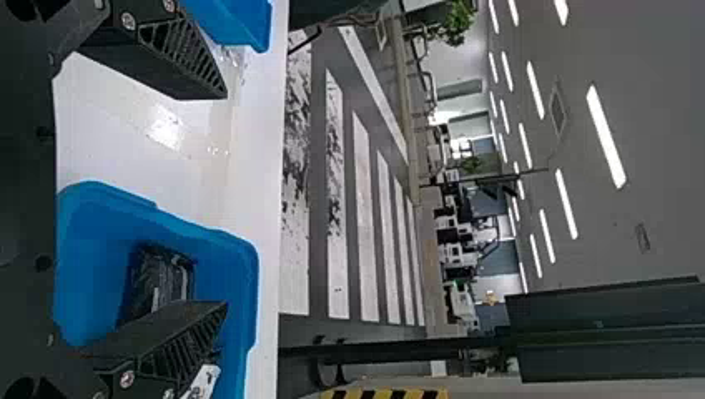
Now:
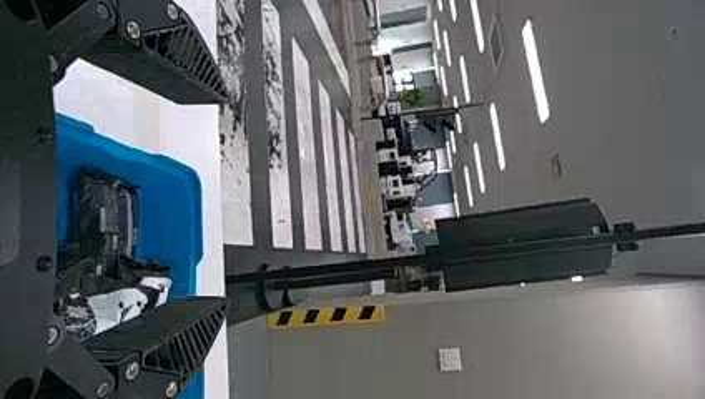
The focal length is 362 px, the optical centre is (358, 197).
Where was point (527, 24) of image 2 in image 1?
[591, 89]
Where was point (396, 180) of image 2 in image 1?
[456, 248]
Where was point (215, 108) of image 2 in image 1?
[279, 178]
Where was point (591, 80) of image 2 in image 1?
[674, 142]
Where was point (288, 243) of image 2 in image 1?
[344, 313]
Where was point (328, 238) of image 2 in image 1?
[385, 309]
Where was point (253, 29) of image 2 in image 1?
[318, 106]
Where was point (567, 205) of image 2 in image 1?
[668, 284]
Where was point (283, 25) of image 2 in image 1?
[345, 101]
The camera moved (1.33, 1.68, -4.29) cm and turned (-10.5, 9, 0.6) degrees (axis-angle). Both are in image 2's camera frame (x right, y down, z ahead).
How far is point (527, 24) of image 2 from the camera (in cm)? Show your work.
Match in image 1: (591, 89)
Lens distortion: small
With the camera's turn undone = (591, 89) rotated by (10.5, -9, -0.6) degrees = (529, 22)
Parallax in x = 529 - 527 = 2 px, too small to triangulate
Estimated depth ≈ 450.3 cm
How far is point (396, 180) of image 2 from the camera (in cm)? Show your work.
Match in image 1: (456, 248)
Lens distortion: small
With the camera's turn undone = (456, 248) rotated by (10.5, -9, -0.6) degrees = (396, 180)
Parallax in x = 396 - 396 = 0 px, too small to triangulate
Estimated depth ≈ 980.8 cm
